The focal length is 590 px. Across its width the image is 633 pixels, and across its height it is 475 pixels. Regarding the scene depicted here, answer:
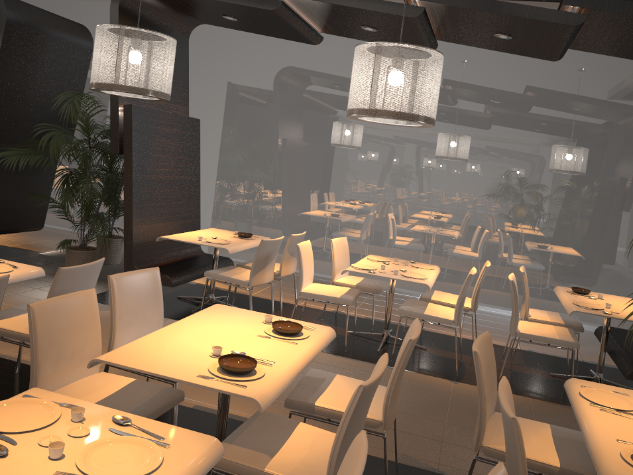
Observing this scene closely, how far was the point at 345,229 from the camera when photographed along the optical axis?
26.8 feet

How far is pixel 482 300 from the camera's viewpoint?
7.73 m

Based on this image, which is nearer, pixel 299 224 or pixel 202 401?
pixel 202 401

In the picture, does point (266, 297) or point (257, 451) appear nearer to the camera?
point (257, 451)

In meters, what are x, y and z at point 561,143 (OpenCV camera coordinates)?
(3.07, -1.17, 7.27)

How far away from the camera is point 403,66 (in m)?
3.75

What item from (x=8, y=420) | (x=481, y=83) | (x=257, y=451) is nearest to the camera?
(x=8, y=420)

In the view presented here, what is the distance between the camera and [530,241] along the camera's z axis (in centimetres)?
749

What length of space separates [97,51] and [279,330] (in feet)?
9.01

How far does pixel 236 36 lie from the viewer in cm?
834

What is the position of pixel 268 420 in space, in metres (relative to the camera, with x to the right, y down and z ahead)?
(-0.21, 0.81, 2.71)

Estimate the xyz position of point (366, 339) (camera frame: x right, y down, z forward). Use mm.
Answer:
(485, 980, 5760)

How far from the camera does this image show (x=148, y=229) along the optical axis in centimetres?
594

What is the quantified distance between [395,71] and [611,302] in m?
3.12

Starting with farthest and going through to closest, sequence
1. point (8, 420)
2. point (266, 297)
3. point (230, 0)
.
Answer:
point (266, 297), point (230, 0), point (8, 420)

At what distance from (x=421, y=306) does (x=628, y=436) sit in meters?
3.00

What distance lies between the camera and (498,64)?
739 centimetres

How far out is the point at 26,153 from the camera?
19.9ft

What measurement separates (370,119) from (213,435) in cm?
242

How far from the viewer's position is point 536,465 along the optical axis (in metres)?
2.68

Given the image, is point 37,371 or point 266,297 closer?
point 37,371

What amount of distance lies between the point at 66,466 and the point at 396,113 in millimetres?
2819

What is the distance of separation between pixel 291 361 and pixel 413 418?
1688 millimetres
